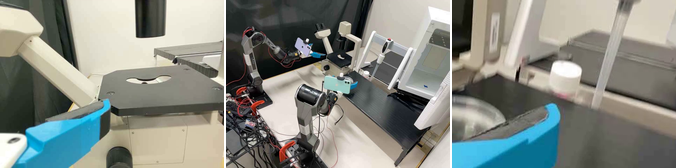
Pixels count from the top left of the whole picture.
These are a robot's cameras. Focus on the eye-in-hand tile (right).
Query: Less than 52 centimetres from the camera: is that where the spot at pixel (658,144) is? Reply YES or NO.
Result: YES
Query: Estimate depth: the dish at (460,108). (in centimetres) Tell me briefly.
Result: In this image, the depth of the dish at (460,108) is roughly 24.8 centimetres.
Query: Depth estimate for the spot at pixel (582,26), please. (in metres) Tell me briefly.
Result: The spot at pixel (582,26) lies at roughly 1.107 metres from the camera.
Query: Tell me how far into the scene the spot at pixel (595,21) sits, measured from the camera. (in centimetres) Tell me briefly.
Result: Looking through the camera, the spot at pixel (595,21) is about 107.9 centimetres away.
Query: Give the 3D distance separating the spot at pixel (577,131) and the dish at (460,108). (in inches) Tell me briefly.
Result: The estimated distance from the dish at (460,108) to the spot at pixel (577,131) is 4.2 inches.
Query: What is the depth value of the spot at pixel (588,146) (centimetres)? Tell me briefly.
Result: The camera is separated from the spot at pixel (588,146) by 25.9 centimetres.
